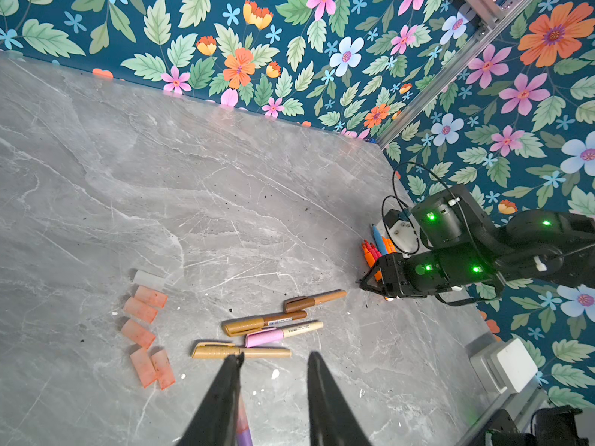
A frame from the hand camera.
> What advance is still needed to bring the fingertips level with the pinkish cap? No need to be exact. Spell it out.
seven inches
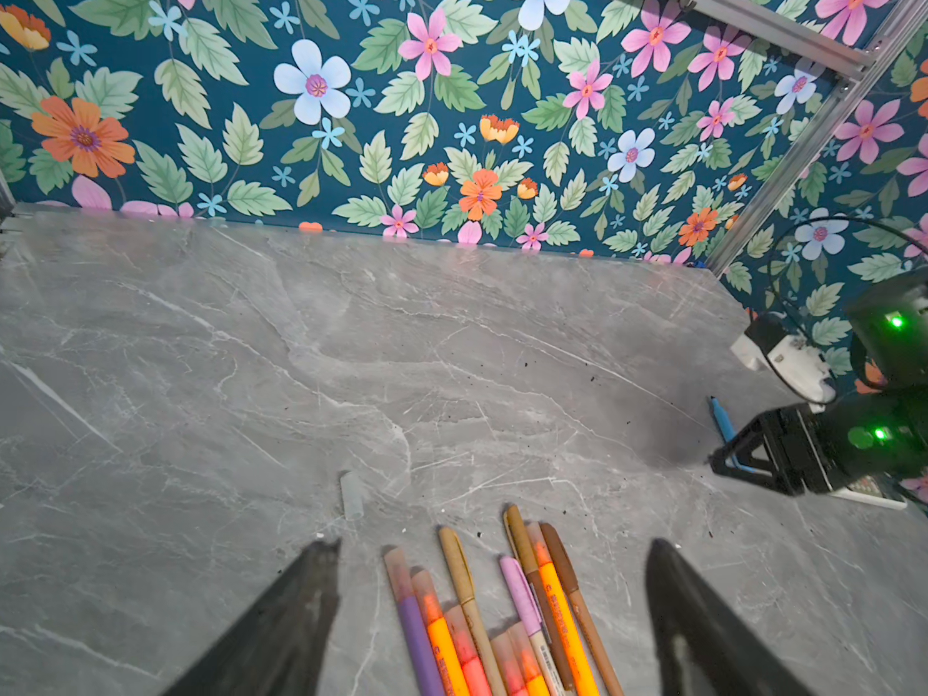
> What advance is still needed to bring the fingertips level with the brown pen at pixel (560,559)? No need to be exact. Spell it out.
eight inches
